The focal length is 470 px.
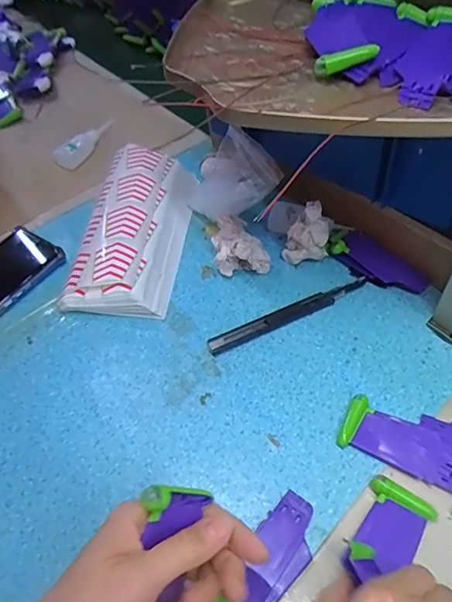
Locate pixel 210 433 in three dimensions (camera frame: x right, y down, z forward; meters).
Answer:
(-0.012, 0.104, 0.367)

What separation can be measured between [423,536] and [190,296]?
27.1 cm

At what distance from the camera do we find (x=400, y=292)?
43.4 centimetres

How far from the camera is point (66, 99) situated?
2.292 feet

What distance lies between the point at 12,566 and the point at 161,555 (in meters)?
0.15

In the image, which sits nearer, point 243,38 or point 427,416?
point 427,416

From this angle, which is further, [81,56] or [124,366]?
[81,56]

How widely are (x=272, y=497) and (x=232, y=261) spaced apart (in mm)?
216

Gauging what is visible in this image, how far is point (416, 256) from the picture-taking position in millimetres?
434

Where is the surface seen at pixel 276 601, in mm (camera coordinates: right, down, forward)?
(32, 188, 292)

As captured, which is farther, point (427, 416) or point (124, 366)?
point (124, 366)

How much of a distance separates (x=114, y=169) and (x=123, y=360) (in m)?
0.24

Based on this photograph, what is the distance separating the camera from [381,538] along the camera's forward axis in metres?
0.31

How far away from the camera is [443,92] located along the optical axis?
0.31m

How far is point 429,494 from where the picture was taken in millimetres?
325

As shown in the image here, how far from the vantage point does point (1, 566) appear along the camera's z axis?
1.049ft

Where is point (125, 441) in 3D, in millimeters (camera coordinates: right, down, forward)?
(-79, 111, 367)

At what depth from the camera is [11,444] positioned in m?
0.37

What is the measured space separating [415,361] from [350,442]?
0.09 metres

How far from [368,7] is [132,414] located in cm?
37.6

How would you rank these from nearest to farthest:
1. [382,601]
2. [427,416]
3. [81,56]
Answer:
[382,601] → [427,416] → [81,56]

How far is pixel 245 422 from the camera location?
37.0 cm

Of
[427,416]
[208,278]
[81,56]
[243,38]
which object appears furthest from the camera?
[81,56]
